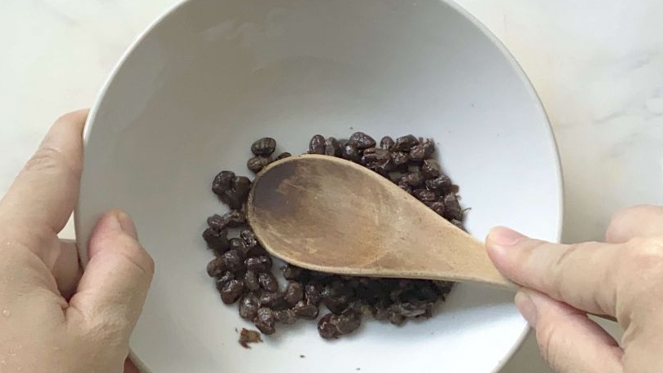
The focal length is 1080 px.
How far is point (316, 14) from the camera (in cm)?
40.4
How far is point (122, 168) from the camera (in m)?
0.389
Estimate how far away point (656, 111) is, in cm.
42.9
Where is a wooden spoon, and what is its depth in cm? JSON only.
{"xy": [357, 225], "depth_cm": 40.7}
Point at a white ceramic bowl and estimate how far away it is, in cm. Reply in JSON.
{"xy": [294, 98], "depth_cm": 43.3}
